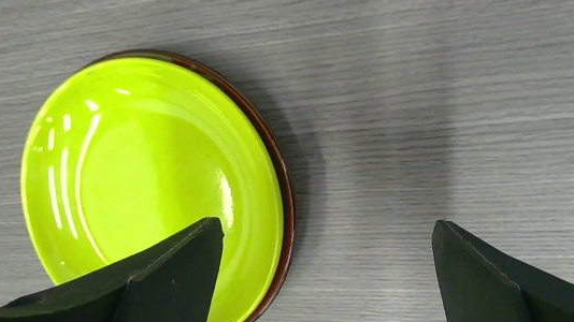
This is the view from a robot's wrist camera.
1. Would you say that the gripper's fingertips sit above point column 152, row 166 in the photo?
No.
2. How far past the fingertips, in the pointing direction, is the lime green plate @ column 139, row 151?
The lime green plate: 7.1 centimetres.
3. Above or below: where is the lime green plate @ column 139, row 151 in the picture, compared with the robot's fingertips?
The lime green plate @ column 139, row 151 appears above the robot's fingertips in the picture.
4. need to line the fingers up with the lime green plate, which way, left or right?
Looks like left.
